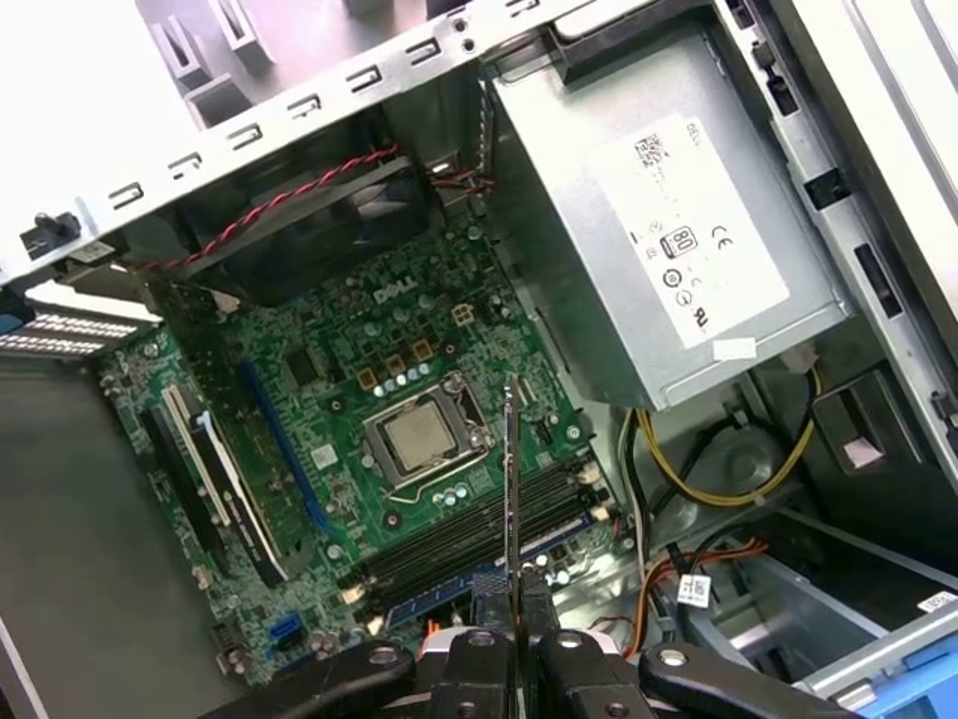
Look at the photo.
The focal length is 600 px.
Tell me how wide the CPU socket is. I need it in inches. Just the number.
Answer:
2.6
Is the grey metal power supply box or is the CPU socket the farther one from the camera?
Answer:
CPU socket
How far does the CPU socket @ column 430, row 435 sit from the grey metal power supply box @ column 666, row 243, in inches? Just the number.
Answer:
7.2
